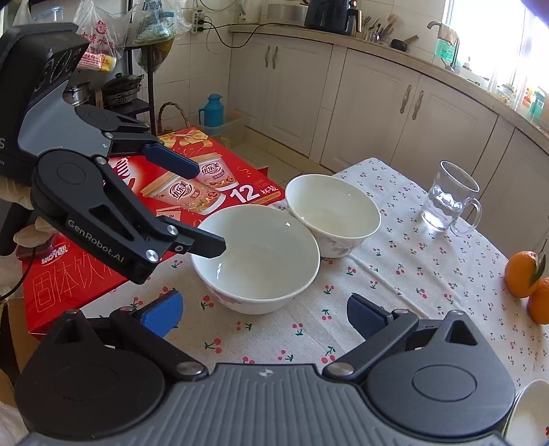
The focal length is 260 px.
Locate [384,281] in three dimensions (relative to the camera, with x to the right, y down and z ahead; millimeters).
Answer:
(135, 52, 267)

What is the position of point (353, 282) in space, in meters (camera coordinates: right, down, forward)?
(0.095, 0.051, 0.262)

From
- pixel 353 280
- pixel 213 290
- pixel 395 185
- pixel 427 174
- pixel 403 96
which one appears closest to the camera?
pixel 213 290

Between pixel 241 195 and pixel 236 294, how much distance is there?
0.191 m

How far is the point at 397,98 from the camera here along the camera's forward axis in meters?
0.884

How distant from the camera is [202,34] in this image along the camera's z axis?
3.806ft

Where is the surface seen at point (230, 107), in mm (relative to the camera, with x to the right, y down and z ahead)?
(-255, -922, 1664)

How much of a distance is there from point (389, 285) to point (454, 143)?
935 mm

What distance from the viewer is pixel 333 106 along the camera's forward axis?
1.135 metres

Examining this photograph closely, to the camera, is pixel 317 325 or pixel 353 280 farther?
pixel 353 280

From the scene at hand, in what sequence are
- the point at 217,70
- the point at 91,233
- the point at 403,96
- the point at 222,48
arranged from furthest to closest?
the point at 217,70 > the point at 222,48 > the point at 403,96 > the point at 91,233

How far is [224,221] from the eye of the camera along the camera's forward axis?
0.783 feet

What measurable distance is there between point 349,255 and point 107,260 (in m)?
0.254

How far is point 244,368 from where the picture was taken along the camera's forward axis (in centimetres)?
5.5

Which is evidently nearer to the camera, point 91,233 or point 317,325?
point 91,233

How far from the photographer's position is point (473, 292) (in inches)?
10.63

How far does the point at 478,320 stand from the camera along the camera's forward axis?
23.5cm

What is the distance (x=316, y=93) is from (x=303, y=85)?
0.321 ft

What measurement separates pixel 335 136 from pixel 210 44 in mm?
988

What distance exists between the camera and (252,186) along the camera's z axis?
0.404 m

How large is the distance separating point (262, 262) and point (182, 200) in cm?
17.8

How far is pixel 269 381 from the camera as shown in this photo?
1.97 inches
